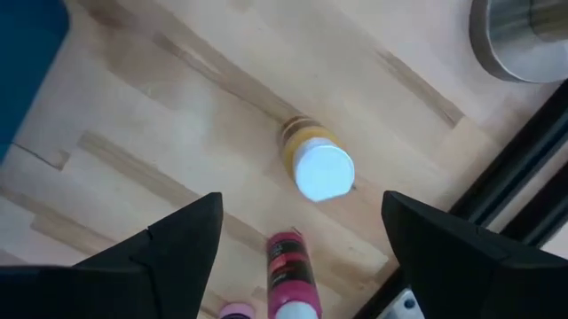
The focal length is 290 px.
The round metal stand at [517, 27] sits 198 millimeters from the camera.
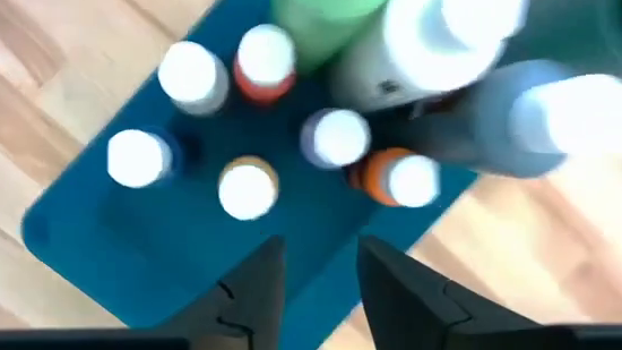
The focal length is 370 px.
The tray at [141, 245] sits 282 millimeters from the camera.
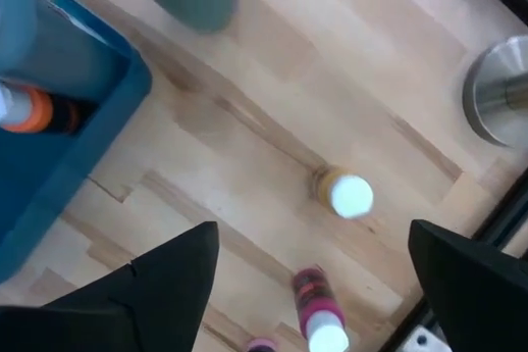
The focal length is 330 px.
The round metal stand at [518, 116] sits 295 millimeters from the camera.
